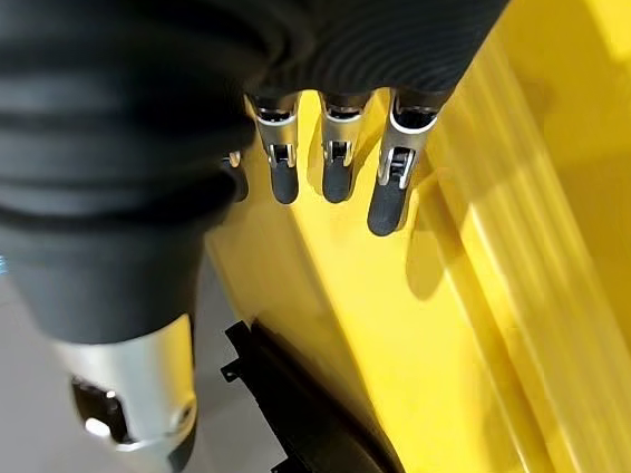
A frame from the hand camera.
I want the depth gap: how far behind the spot at pixel (x=136, y=51) is the spot at pixel (x=535, y=215)?
73 mm.

Please tell me the depth of the spot at pixel (x=126, y=393) as seen from the camera.
60 mm.

Which is the more distant of the spot at pixel (x=494, y=409) and the spot at pixel (x=175, y=443)?
The spot at pixel (x=494, y=409).

Measure the spot at pixel (x=136, y=51) to the spot at pixel (x=175, y=443), straight line.
80 mm.

From the camera, how far is the spot at pixel (x=68, y=355)?
62 mm.

